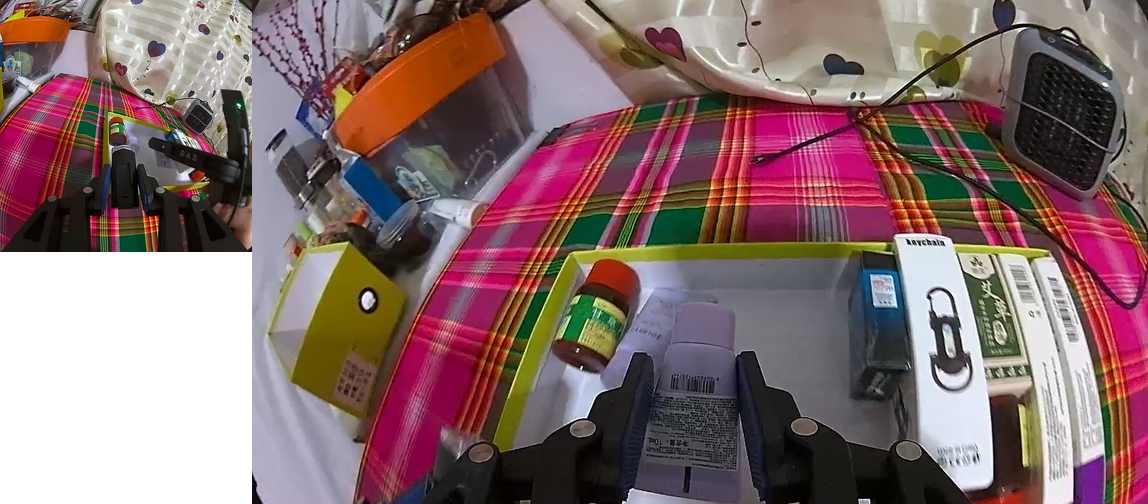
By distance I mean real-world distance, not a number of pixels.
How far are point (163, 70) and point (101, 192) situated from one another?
1.397 feet

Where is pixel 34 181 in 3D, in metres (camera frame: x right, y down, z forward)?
(-0.118, 0.069, 0.107)

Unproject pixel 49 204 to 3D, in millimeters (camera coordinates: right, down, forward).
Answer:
(-49, 49, 52)

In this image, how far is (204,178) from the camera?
0.23 meters

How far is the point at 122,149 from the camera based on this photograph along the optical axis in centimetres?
12.2

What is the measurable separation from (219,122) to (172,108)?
432mm

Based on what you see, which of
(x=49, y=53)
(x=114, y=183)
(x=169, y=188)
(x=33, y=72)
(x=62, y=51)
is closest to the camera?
(x=114, y=183)

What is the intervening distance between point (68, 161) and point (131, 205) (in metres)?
0.11

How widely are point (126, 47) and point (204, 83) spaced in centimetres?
39.9

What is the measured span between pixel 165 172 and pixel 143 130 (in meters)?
0.11

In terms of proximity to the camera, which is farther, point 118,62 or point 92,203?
point 118,62

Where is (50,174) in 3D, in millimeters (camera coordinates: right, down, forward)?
(-102, 63, 126)

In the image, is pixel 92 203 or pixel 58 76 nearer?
pixel 92 203

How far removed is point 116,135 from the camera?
0.20 meters

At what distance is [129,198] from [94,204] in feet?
0.12

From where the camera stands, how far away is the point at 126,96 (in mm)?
437

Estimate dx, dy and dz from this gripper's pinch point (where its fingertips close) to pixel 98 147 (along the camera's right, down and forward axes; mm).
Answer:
(-45, -9, 74)

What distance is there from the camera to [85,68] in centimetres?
42.8

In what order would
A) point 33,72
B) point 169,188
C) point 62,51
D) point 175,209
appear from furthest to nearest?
point 62,51, point 33,72, point 169,188, point 175,209

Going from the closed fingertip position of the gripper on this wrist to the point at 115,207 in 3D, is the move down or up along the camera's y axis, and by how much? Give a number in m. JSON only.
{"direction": "down", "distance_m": 0.026}

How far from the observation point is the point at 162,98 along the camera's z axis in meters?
0.52

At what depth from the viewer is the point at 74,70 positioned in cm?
42.5

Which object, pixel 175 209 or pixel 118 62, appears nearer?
pixel 175 209

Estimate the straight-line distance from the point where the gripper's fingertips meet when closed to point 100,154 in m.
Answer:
0.08

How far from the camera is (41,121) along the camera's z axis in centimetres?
18.5

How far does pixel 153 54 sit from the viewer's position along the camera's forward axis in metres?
0.34

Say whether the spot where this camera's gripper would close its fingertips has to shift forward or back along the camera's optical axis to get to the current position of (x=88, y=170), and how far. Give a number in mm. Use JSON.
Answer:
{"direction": "forward", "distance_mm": 32}
